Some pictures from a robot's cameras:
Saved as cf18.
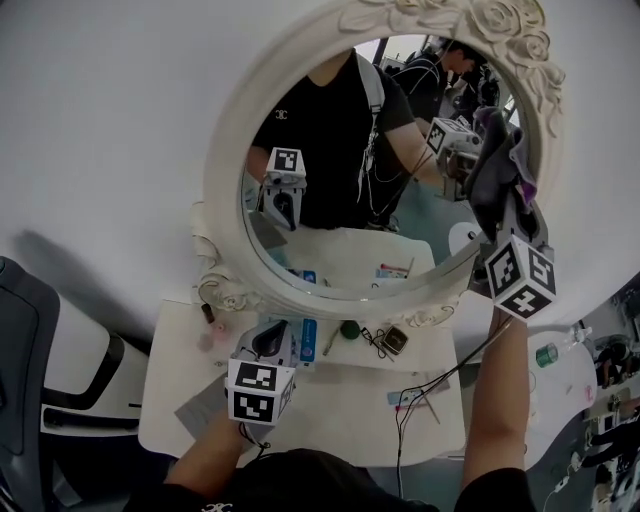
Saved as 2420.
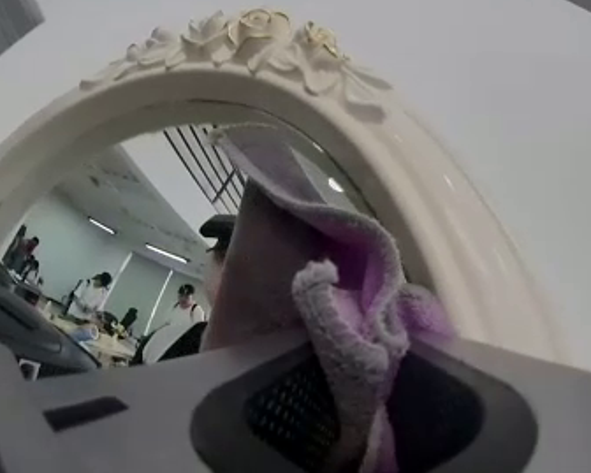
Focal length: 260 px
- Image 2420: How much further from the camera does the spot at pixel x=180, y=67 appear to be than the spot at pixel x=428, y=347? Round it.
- 12 centimeters
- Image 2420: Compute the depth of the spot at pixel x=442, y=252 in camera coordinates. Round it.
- 9 centimeters
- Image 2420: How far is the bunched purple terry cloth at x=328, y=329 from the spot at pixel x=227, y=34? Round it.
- 23 centimeters
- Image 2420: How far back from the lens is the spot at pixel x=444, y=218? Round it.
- 10 centimeters
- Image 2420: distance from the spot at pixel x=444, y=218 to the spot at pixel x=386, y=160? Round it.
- 4 centimeters
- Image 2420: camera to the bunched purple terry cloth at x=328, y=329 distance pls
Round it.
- 8 centimeters
